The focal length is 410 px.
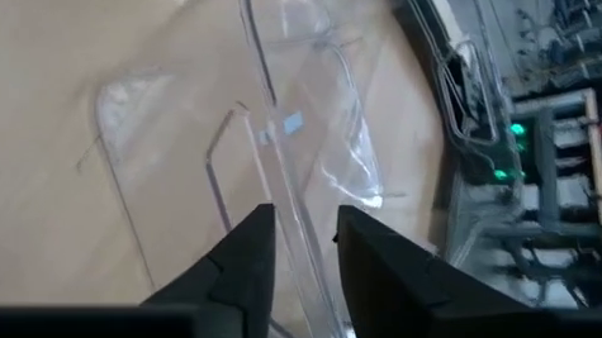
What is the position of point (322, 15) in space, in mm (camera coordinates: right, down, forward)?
(17, -124, 331)

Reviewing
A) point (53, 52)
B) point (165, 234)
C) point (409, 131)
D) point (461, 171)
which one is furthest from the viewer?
point (461, 171)

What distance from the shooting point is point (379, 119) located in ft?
1.264

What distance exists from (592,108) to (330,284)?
3892 millimetres

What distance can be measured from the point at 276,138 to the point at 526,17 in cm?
573.2

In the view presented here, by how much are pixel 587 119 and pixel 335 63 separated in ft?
12.486

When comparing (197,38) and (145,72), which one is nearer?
(145,72)

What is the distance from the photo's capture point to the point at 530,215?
3201 mm

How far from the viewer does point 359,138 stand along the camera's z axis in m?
0.350

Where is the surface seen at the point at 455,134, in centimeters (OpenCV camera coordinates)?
(18.6, -4.2, 51.2)

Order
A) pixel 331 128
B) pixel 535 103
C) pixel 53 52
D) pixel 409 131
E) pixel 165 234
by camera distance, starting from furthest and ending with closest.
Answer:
pixel 535 103
pixel 409 131
pixel 331 128
pixel 165 234
pixel 53 52

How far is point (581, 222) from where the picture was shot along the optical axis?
2961 mm

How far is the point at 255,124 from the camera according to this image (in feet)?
0.825

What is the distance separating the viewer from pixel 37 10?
15.8 centimetres

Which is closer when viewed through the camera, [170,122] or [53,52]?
[53,52]

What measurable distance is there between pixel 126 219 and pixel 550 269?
3.698 metres

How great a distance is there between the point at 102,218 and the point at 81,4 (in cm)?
9.5

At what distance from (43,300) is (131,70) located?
0.346ft

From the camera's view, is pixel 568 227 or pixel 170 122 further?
pixel 568 227

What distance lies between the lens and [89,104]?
17.1cm

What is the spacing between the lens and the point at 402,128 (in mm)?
424

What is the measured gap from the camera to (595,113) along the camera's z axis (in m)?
3.370

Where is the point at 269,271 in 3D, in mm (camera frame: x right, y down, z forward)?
(-7, 21, 86)
